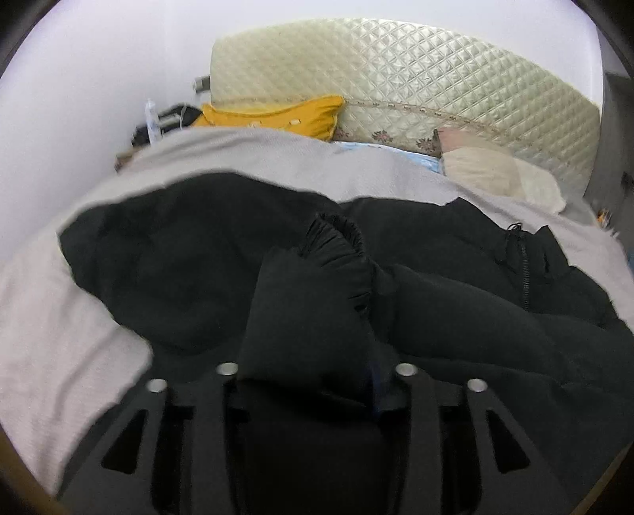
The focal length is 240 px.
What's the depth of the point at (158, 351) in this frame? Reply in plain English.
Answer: The distance from the camera to the point at (158, 351) comes out to 14.3 cm.
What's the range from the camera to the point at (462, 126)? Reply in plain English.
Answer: Seen from the camera, the point at (462, 126) lies at a depth of 65.5 cm.
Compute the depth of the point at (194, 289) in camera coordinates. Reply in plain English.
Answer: The estimated depth of the point at (194, 289) from the camera is 17.4 cm.
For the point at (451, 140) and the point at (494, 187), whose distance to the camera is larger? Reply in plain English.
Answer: Between the point at (451, 140) and the point at (494, 187), the greater distance from the camera belongs to the point at (451, 140).
